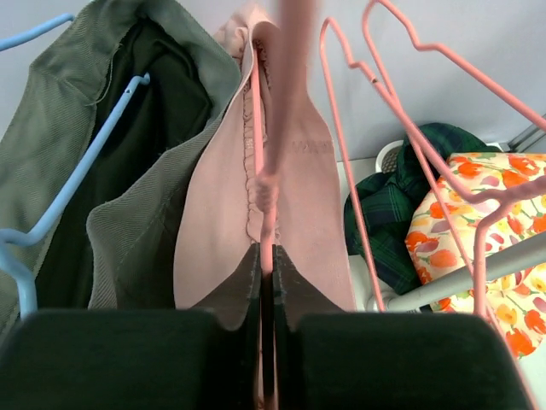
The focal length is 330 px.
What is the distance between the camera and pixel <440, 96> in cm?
55.0 cm
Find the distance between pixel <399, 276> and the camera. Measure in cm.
46.4 cm
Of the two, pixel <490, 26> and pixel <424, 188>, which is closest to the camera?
Pixel <490, 26>
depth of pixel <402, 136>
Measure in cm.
63.5 cm
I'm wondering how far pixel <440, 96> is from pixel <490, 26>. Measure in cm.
12.7 cm
